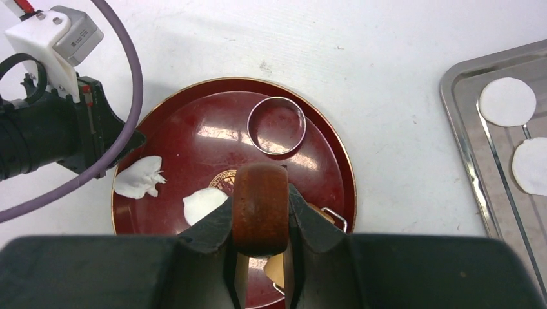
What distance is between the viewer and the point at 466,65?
0.347m

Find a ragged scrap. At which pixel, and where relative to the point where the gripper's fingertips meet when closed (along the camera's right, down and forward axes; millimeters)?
(137, 178), offset (-167, 13, 206)

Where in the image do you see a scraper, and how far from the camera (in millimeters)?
(260, 208), 86 millimeters

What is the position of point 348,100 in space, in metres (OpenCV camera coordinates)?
(0.100, -0.070, 0.363)

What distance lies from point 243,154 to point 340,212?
141mm

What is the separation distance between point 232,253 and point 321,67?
1.073ft

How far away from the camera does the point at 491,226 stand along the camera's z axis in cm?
32.9

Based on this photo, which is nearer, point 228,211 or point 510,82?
point 228,211

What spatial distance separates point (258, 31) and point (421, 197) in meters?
0.304

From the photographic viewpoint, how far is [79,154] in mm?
268

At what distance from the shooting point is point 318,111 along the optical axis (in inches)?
13.12

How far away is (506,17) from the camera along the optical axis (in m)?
0.356

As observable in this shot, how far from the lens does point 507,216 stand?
1.084 feet

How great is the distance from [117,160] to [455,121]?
1.325 feet

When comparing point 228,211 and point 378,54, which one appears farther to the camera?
point 378,54

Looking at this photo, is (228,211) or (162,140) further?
(162,140)

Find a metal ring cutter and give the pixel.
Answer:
(276,126)

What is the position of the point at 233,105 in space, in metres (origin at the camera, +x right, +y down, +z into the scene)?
(-0.050, -0.064, 0.370)

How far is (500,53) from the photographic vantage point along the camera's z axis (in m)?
0.346

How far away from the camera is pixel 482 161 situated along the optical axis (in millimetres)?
339
